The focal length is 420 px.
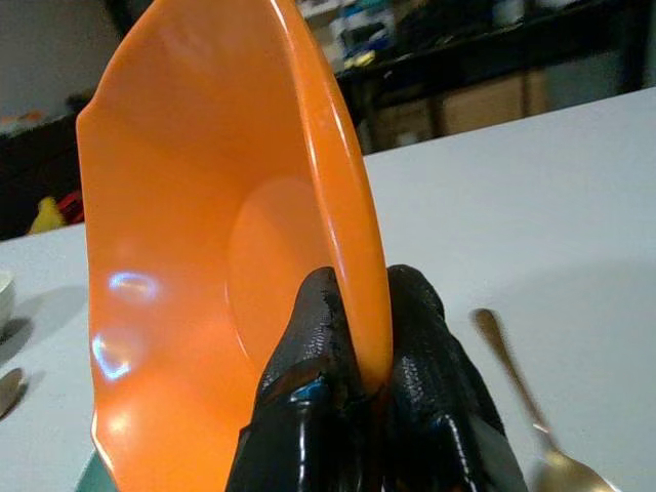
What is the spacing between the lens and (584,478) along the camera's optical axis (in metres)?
0.213

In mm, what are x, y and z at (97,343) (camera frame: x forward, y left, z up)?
(195, 109, -48)

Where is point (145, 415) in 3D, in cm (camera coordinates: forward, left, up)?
(18.4, 8.1, -7.7)

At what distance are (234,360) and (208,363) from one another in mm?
12

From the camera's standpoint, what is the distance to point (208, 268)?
189mm

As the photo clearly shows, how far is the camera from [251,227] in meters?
0.173

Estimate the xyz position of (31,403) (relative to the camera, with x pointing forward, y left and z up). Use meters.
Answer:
(0.389, 0.279, -0.151)

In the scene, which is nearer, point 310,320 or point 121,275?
point 310,320

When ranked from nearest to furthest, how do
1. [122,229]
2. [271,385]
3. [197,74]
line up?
[271,385] → [197,74] → [122,229]

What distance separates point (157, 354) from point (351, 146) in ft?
0.523

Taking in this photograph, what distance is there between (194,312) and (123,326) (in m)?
0.035

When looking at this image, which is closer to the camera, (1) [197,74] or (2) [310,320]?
(2) [310,320]

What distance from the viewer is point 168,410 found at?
0.600 ft

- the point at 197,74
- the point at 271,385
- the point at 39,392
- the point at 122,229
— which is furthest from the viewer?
the point at 39,392

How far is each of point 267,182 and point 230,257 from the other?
0.046 metres

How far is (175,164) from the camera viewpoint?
0.571 feet

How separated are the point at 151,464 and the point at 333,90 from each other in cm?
17.6

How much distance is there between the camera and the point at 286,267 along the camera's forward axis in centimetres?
15.6

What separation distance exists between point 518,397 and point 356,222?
0.246 meters

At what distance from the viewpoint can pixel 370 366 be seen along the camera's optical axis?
6.1cm

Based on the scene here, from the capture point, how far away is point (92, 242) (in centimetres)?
19.3

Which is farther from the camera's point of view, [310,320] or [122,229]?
[122,229]

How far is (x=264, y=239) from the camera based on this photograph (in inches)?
6.51
